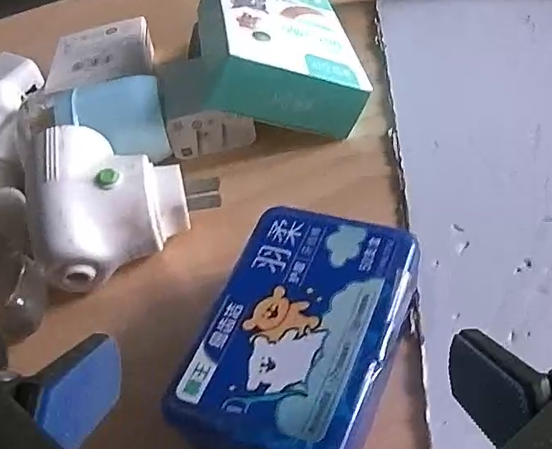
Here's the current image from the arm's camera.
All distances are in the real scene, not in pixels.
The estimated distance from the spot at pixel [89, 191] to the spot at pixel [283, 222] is three inches.
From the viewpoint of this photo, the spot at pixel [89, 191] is nine inches away.
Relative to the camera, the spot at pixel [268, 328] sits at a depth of eight inches.
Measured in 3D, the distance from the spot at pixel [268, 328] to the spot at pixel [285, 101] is five inches.
